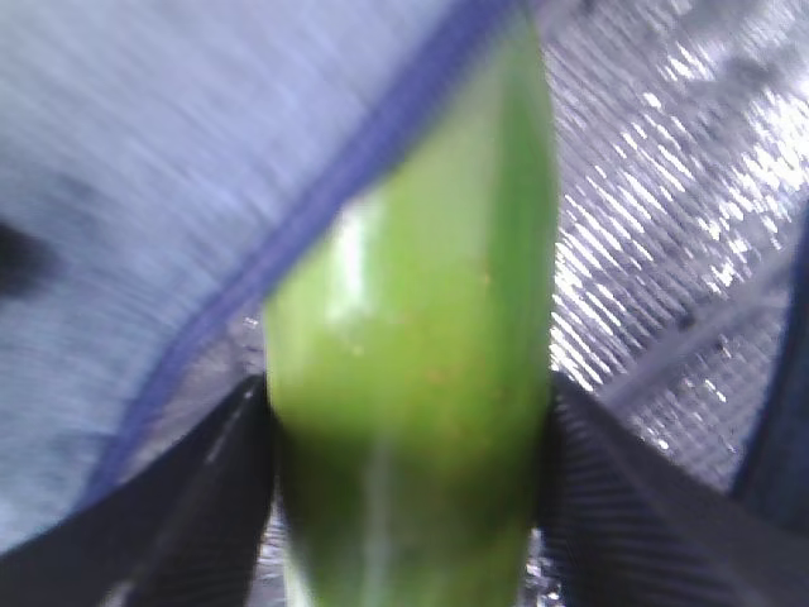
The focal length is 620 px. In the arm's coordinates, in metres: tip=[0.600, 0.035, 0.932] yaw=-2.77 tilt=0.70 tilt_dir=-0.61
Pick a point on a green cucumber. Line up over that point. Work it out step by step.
Green cucumber: at (417, 355)
Where the gripper would land: (401, 410)
Error right in the picture: about 0.014 m
Error up in the picture: about 0.011 m
Picture right, in the arm's axes = (cos(yaw), sin(yaw)) = (cos(-2.77), sin(-2.77)) = (-0.932, -0.363)
Picture up, in the arm's axes = (-sin(yaw), cos(yaw)) = (0.363, -0.932)
Move = error right * picture right + error up * picture up = 0.014 * (-0.932, -0.363) + 0.011 * (0.363, -0.932) = (-0.009, -0.015) m
New position = tip + move = (0.600, 0.035) + (-0.009, -0.015) = (0.591, 0.020) m
Distance to move = sqrt((-0.009)^2 + (-0.015)^2) = 0.017 m
Lined up before the move (within 0.02 m)? 0.017 < 0.02, so yes
